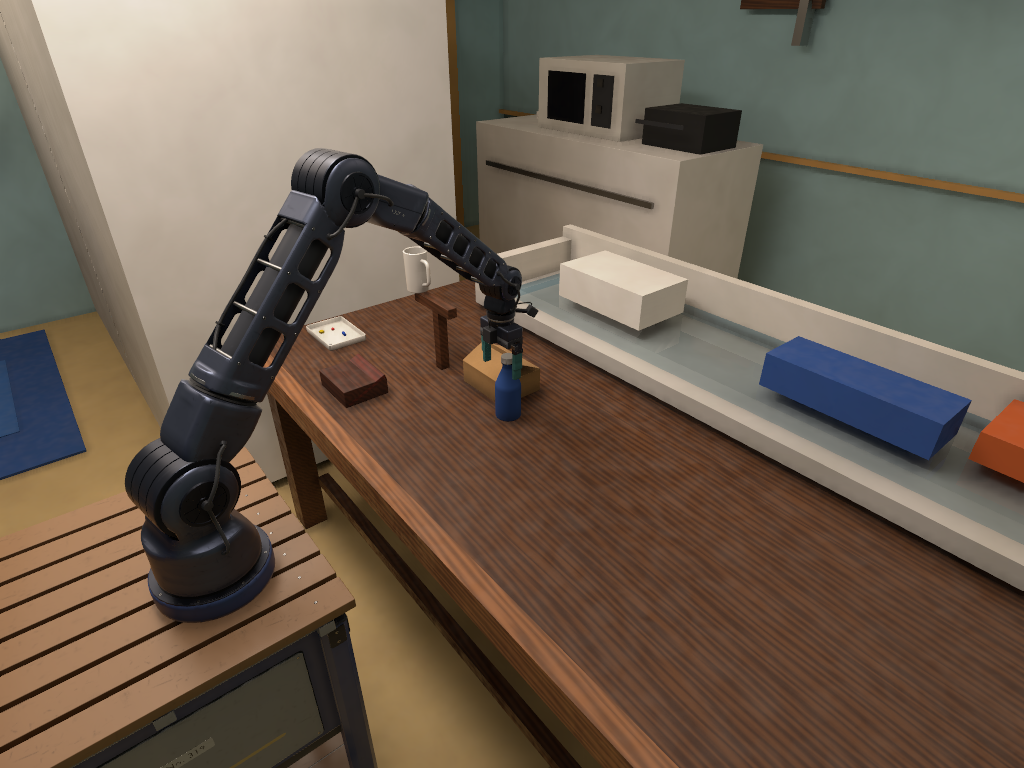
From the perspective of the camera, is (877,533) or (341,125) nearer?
(877,533)

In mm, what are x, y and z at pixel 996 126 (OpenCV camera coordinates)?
(2249, -1196, 2871)

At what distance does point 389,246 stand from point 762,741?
6.751ft

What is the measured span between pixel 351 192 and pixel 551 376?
3.152 feet

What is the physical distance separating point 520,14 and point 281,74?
12.161 feet

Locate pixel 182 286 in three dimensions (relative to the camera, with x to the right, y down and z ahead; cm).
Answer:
(-107.9, -31.9, 202.5)

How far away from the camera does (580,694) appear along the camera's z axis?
3.187ft

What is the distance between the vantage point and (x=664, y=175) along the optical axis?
3022 mm

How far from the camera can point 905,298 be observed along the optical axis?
3.416 m

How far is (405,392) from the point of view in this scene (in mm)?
1750

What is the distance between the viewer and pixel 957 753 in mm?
892

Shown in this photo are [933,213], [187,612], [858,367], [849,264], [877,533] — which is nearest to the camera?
[187,612]

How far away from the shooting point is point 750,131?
3800 millimetres

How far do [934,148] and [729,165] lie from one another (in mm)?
995

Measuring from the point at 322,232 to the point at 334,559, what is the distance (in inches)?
62.09

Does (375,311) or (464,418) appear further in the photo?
(375,311)

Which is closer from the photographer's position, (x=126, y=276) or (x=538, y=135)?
(x=126, y=276)

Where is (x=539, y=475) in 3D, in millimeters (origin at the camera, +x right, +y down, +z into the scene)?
(64, 212, 1433)

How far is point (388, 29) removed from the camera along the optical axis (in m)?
2.110

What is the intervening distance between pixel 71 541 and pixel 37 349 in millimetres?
3179

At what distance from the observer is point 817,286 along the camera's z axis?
12.417 feet

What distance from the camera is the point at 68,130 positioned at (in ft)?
6.045

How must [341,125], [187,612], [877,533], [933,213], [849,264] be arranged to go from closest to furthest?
1. [187,612]
2. [877,533]
3. [341,125]
4. [933,213]
5. [849,264]
